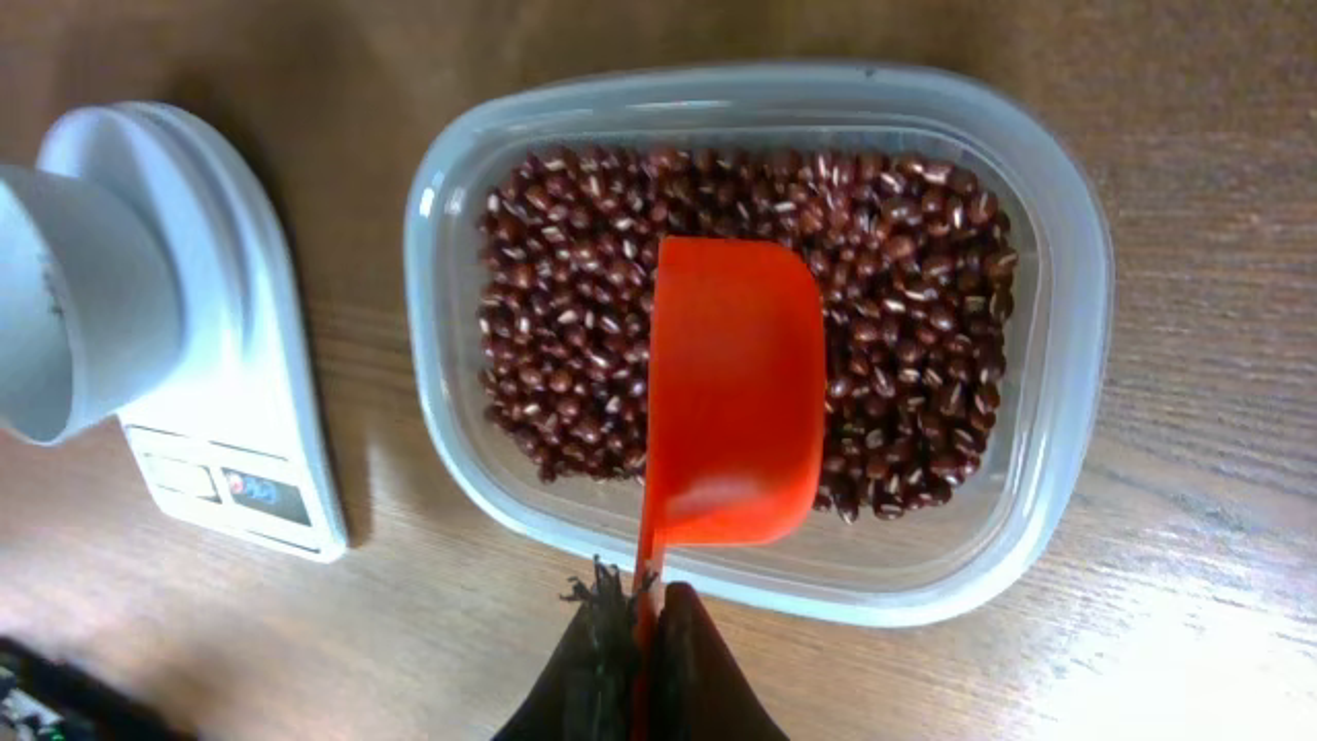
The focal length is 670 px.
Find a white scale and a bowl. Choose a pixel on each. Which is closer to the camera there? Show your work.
White scale: pixel (221, 431), depth ≈ 33.6 cm
Bowl: pixel (902, 573), depth ≈ 14.9 cm
Compare the depths: 14.9 < 33.6
Answer: bowl
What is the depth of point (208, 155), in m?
0.286
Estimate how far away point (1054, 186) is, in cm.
11.4
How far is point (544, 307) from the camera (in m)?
0.187
